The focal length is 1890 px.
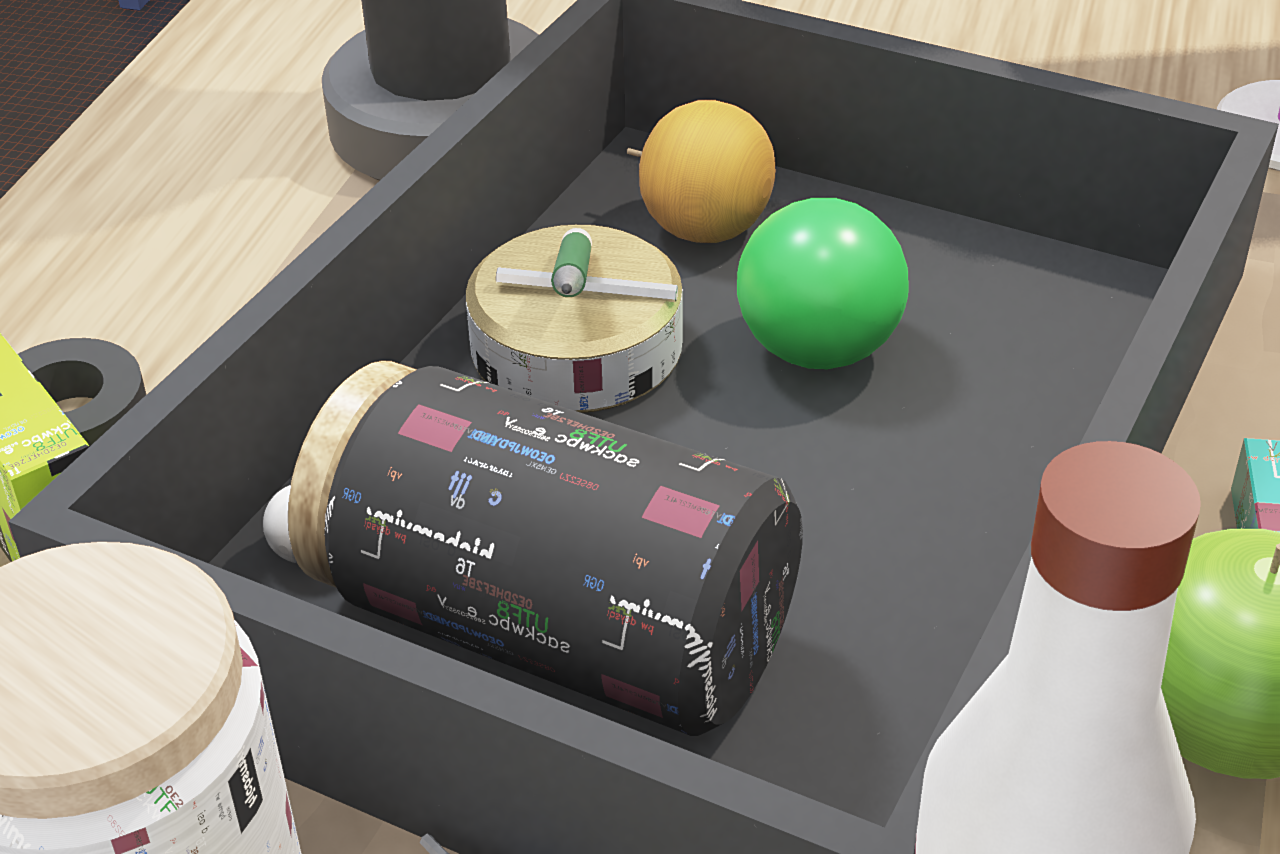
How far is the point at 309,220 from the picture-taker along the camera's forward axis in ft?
2.764

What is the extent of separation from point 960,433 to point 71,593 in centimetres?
36.4

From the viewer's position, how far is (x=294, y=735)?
58.5 cm

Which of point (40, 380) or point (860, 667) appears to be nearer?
point (860, 667)

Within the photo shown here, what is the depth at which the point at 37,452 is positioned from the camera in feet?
2.010

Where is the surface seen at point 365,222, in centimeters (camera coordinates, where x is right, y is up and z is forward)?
(-10.3, 7.7, 70.7)

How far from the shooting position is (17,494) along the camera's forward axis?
0.609 meters

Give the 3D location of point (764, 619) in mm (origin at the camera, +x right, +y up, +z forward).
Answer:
(40, -62, 604)

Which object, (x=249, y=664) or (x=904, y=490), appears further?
(x=904, y=490)

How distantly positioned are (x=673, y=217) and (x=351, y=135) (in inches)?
6.42

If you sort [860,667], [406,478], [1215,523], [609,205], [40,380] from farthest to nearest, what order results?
[609,205] > [40,380] > [1215,523] > [860,667] > [406,478]

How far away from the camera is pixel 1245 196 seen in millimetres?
714

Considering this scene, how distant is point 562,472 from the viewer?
58.2 centimetres

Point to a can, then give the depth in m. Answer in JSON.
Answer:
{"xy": [579, 331], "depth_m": 0.715}

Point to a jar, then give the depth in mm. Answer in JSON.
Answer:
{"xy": [548, 540], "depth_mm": 573}

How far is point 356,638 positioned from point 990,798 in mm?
216

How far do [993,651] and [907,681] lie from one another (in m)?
0.090

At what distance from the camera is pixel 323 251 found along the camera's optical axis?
693 millimetres

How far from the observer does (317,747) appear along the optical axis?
1.911ft
